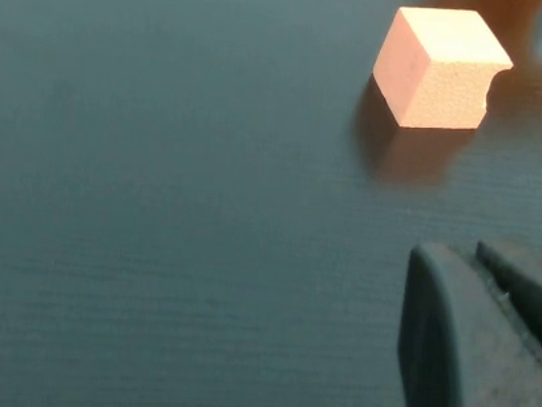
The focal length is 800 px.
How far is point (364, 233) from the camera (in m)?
0.292
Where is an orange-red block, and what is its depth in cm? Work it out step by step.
Position in the image: (440, 60)
Edge pixels: (375, 66), (500, 70)
Apparent size = √((500 − 375)² + (70 − 66)²) = 125 px
Actual size ≈ 5.3 cm
Distance from the camera = focal length × actual size / apparent size = 800 × 5.3 / 125 = 33.9 cm
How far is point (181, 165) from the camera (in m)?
0.304
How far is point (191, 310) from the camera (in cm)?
25.6
